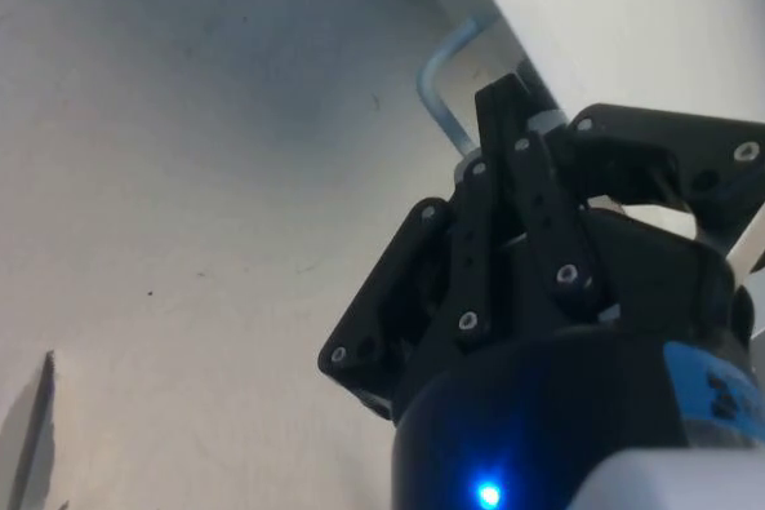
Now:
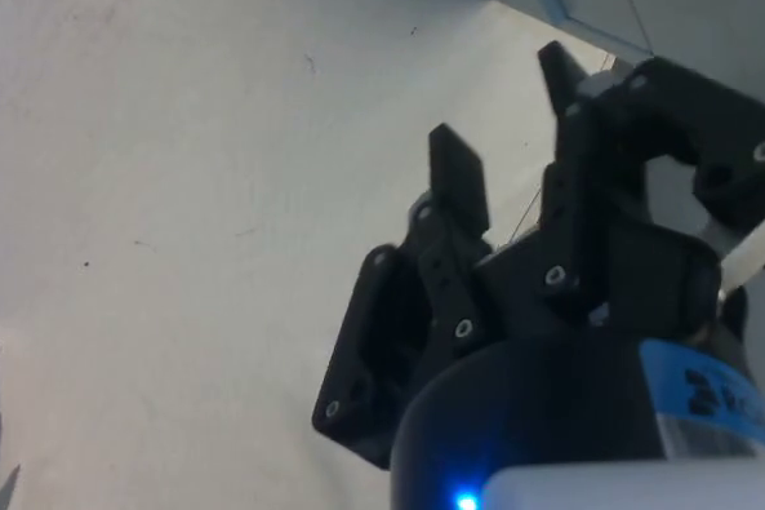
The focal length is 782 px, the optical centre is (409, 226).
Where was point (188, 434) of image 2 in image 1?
[237, 479]
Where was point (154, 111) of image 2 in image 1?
[225, 143]
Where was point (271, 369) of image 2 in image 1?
[323, 416]
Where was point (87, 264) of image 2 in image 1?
[150, 294]
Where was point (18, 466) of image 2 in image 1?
[67, 502]
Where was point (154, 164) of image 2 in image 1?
[222, 196]
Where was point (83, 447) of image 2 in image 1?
[132, 486]
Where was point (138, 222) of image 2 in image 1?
[203, 253]
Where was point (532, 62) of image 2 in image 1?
hidden
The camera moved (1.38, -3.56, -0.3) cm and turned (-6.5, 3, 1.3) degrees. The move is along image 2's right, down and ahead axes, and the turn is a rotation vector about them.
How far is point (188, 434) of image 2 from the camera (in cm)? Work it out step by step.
Match in image 1: (237, 479)
Lens distortion: small
With the camera's turn undone = (237, 479) rotated by (6.5, -3, -1.3) degrees = (204, 391)
Disparity in y = 391 − 434 = -43 px
Pixels from centre = 391 − 226 = 165 px
Depth = (focal length × move down − pixels from centre × move ahead) ÷ disparity = (782 × (-3.56) − 165 × (-0.3)) ÷ (-43) = (-2783.92 − (-49.5)) ÷ (-43) = -2734.42 ÷ (-43) = 63.6 cm
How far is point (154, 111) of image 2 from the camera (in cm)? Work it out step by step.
Match in image 1: (225, 143)
Lens distortion: small
With the camera's turn undone = (225, 143) rotated by (6.5, -3, -1.3) degrees = (174, 55)
Disparity in y = 55 − 111 = -56 px
Pixels from centre = 55 − 226 = -171 px
Depth = (focal length × move down − pixels from centre × move ahead) ÷ disparity = (782 × (-3.56) − (-171) × (-0.3)) ÷ (-56) = (-2783.92 − 51.3) ÷ (-56) = -2835.22 ÷ (-56) = 50.6 cm
